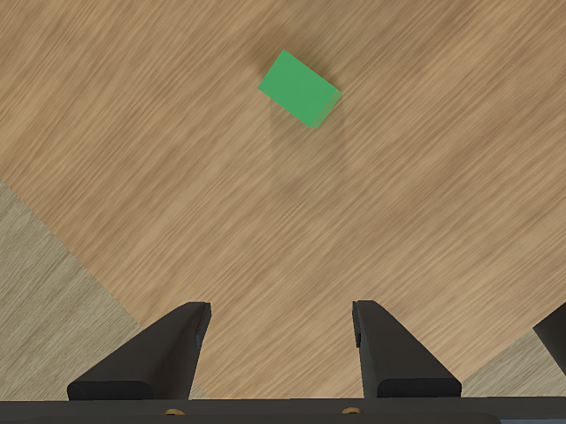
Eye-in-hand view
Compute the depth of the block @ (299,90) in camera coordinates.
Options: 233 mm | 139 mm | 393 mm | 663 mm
393 mm
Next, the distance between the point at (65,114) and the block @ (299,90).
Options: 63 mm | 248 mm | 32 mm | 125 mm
248 mm
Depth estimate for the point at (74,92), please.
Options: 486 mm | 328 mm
486 mm
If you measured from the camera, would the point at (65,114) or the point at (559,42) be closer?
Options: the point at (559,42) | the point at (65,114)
the point at (559,42)
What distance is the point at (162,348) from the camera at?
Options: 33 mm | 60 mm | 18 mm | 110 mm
110 mm
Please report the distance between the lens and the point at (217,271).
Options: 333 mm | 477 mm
477 mm
